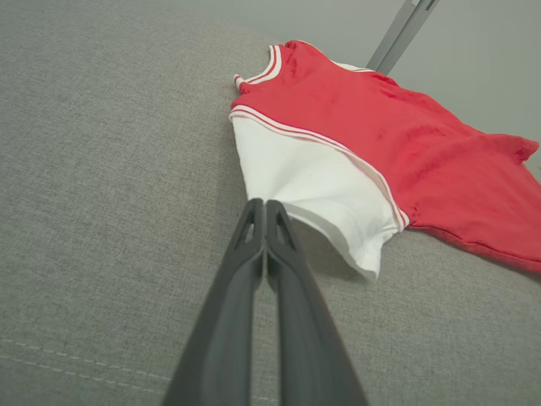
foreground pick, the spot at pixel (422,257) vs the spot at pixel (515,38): spot at pixel (422,257)
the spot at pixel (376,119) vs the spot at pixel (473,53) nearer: spot at pixel (376,119)
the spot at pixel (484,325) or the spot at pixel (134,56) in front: spot at pixel (484,325)
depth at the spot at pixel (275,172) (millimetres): 176
